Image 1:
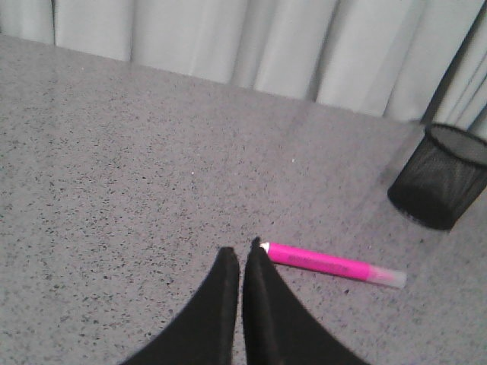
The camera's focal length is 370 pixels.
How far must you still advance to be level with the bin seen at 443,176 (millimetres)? approx. 268 mm
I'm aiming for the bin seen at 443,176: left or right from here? right
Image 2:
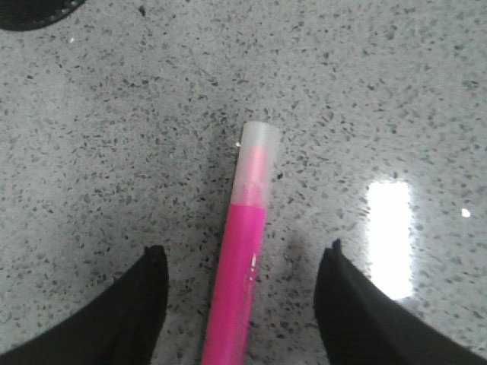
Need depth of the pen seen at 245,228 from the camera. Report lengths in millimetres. approx. 148 mm
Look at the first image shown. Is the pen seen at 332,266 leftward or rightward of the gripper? right
